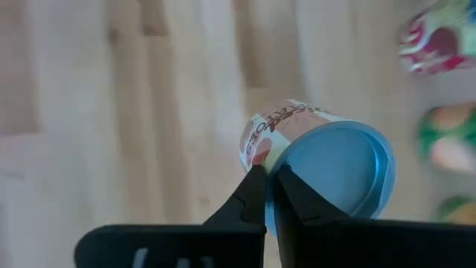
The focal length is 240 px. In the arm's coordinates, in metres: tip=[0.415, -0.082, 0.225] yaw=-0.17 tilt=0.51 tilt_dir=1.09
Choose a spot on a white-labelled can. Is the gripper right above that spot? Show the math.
White-labelled can: pixel (320, 167)
Going straight down, the gripper lands at: (221, 168)
Error right in the picture ~ 0.031 m
Error up in the picture ~ 0.003 m
Picture right, in the arm's axes = (cos(yaw), sin(yaw)) = (cos(-0.17), sin(-0.17)) = (0.986, -0.169)
Picture up, in the arm's axes = (-sin(yaw), cos(yaw)) = (0.169, 0.986)
Move = error right * picture right + error up * picture up = 0.031 * (0.986, -0.169) + 0.003 * (0.169, 0.986) = (0.031, -0.002) m
New position = tip + move = (0.415, -0.082) + (0.031, -0.002) = (0.446, -0.084) m
Length of the move = sqrt(0.031**2 + (-0.002)**2) = 0.031 m
Lined up (within 0.02 m)? 0.031 >= 0.02, so no
